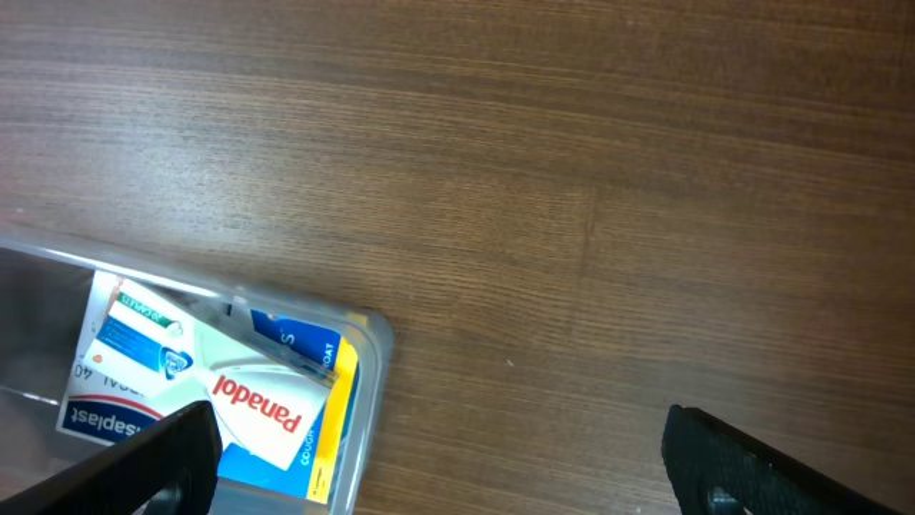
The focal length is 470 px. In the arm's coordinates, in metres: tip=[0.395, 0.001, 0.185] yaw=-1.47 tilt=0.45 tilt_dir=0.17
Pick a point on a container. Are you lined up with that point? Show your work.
Container: at (49, 259)
Spot straight below the gripper: (465, 317)
Offset right in the image ~ -0.282 m
Offset up in the image ~ 0.035 m
Image right, in the arm's axes = (cos(yaw), sin(yaw)) = (cos(-1.47), sin(-1.47)) = (0.101, -0.995)
Image up, in the arm's axes = (-sin(yaw), cos(yaw)) = (0.995, 0.101)
Move = offset right * image right + offset up * image up = -0.282 * (0.101, -0.995) + 0.035 * (0.995, 0.101) = (0.006, 0.284) m
Target = tip + move = (0.395, 0.001) + (0.006, 0.284) = (0.401, 0.285) m
Length of the move = sqrt(0.006**2 + 0.284**2) = 0.284 m
Lined up (within 0.02 m)? 0.284 >= 0.02, so no
